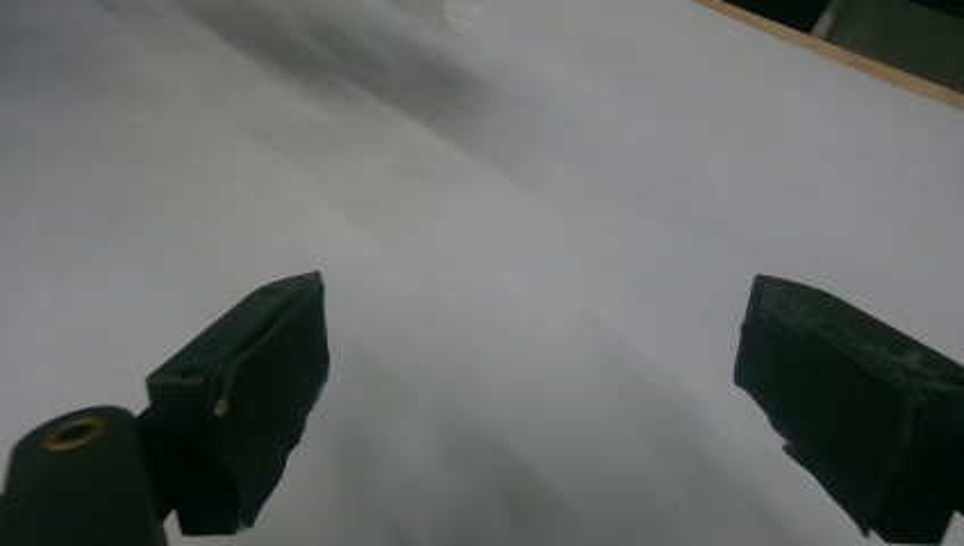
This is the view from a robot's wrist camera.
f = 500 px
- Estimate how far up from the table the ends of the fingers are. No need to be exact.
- around 0.05 m
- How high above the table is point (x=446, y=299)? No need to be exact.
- around 0.00 m
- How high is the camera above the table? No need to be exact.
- around 0.14 m
